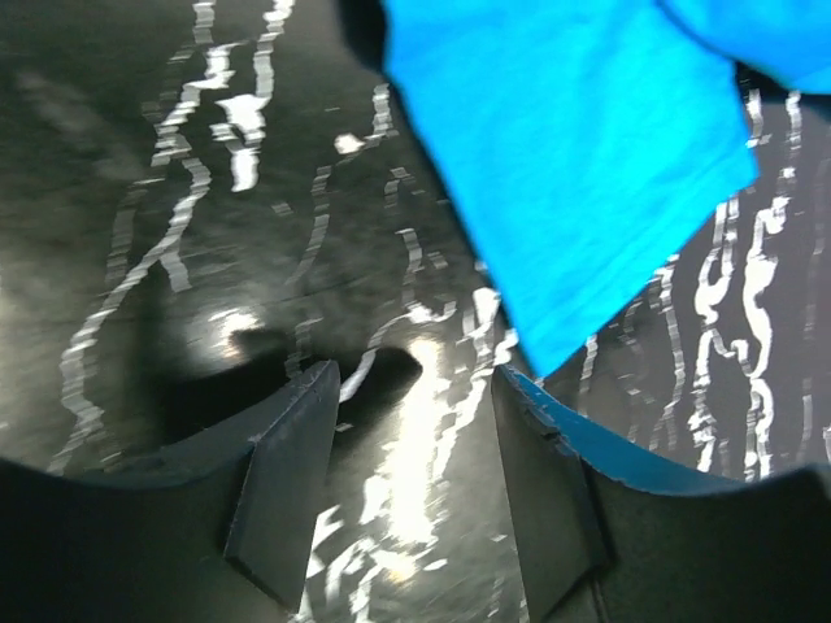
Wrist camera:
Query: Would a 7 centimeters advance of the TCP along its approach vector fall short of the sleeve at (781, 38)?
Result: yes
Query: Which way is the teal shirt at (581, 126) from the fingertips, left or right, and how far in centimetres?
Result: right: 6.5 centimeters
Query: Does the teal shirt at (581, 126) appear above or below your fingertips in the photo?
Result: above
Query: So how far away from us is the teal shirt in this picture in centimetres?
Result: around 19.8 centimeters
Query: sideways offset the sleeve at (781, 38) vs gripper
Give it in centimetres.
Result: right: 15.8 centimeters
